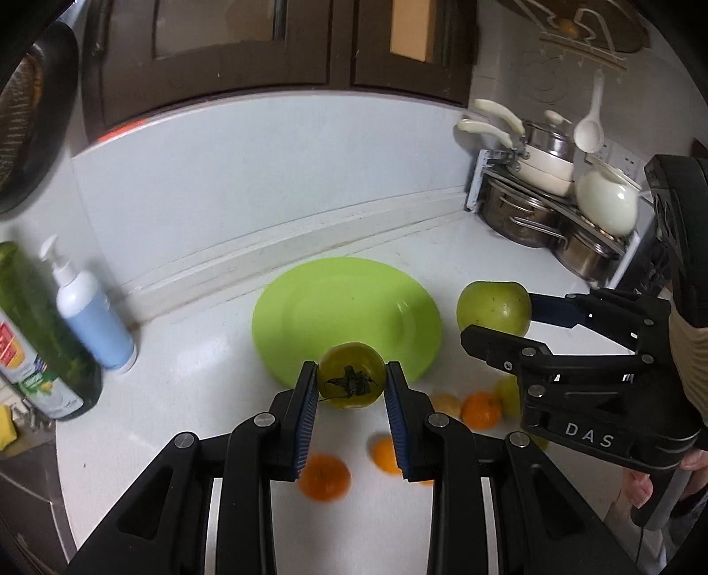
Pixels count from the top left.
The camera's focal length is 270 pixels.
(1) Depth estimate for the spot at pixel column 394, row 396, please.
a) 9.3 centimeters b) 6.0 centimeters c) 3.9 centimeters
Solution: a) 9.3 centimeters
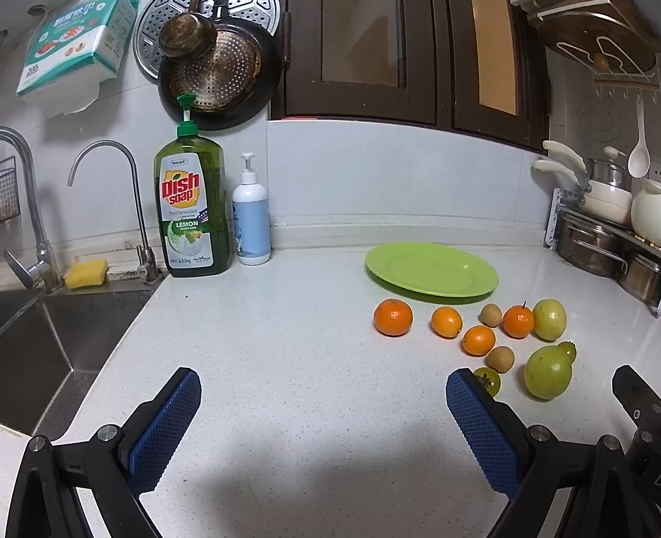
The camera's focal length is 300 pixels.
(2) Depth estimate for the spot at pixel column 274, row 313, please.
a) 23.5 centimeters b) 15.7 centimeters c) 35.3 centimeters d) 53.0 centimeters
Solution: c) 35.3 centimeters
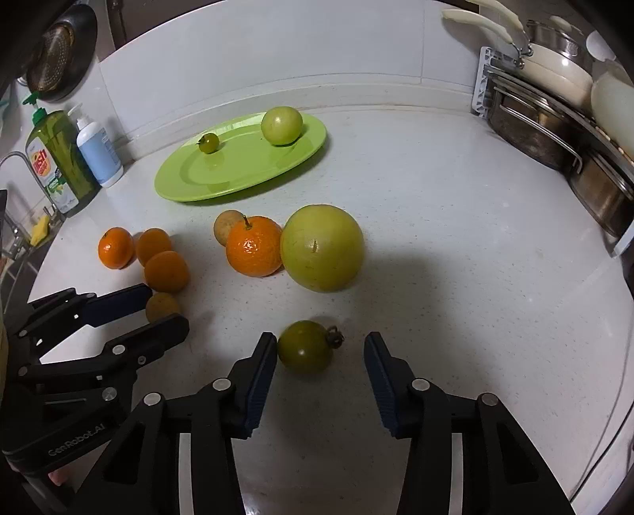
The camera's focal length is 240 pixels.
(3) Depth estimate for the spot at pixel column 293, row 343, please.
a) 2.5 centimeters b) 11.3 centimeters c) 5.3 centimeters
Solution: b) 11.3 centimeters
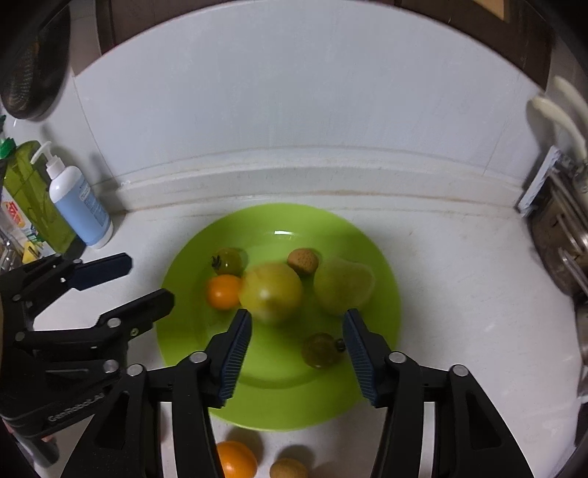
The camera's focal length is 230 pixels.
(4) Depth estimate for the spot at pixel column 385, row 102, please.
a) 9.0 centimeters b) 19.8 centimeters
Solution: b) 19.8 centimeters
